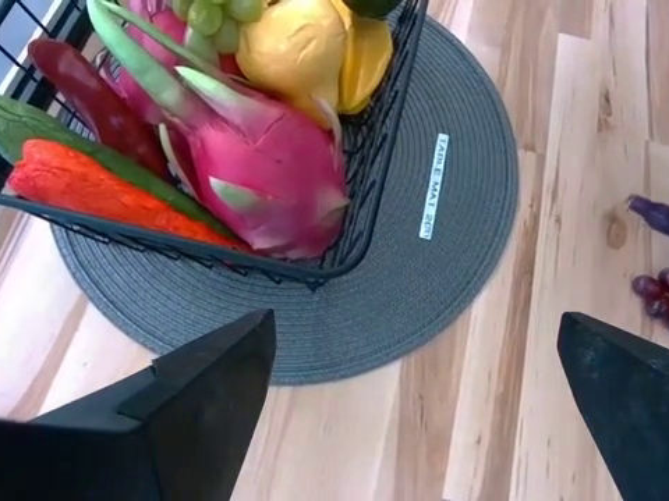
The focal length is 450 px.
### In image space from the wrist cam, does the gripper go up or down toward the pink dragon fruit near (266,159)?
Move up in the image.

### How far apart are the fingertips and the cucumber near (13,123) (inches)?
Around 9.5 in, I'd say.

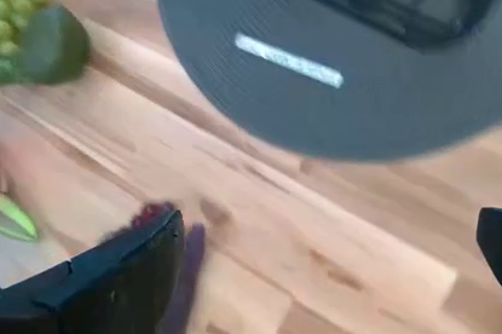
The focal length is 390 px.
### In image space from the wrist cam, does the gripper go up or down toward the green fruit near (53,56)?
Move up in the image.

